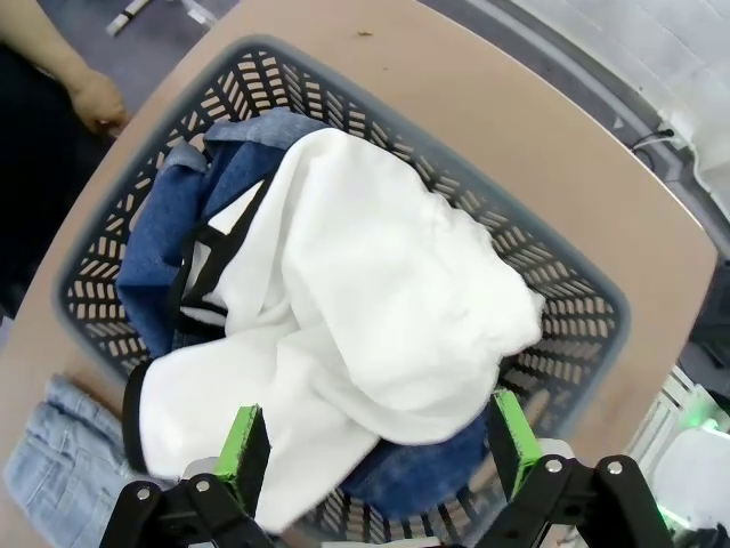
> What depth would a depth sensor at the camera report for the dark jeans at (159,240) (cm)? Tell me briefly.
That's 20.2 centimetres.
> Give me the depth of the basket at (615,308). Use cm. Tell me briefly.
Around 21.6 centimetres.
> Compute the depth of the point at (540,148) in camera coordinates. Use cm. Tell me briefly.
34.8 centimetres.
